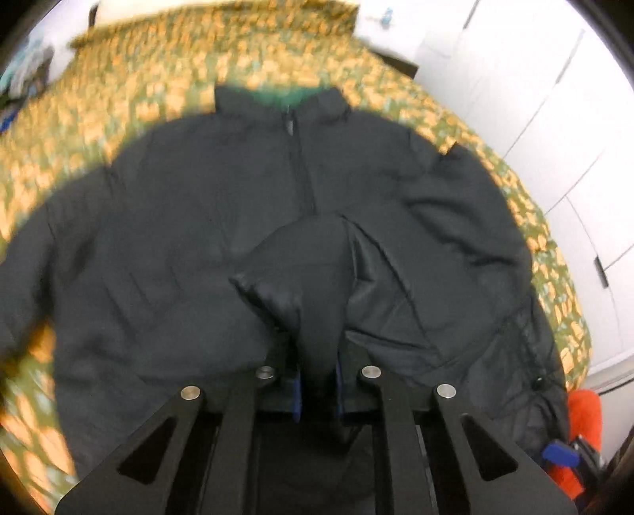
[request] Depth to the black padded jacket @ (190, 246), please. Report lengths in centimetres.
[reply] About 17.7 cm.
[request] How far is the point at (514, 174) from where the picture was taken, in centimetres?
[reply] About 43.7 cm.
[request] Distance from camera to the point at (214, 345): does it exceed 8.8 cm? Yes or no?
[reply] Yes.
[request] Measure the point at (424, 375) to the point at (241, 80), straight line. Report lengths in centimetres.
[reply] About 60.9 cm.
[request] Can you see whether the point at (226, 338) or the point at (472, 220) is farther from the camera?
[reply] The point at (472, 220).
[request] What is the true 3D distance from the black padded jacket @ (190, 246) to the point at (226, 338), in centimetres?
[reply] About 8.2 cm.
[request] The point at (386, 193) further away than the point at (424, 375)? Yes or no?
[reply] Yes.
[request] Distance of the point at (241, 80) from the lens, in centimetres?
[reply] About 41.7 cm.
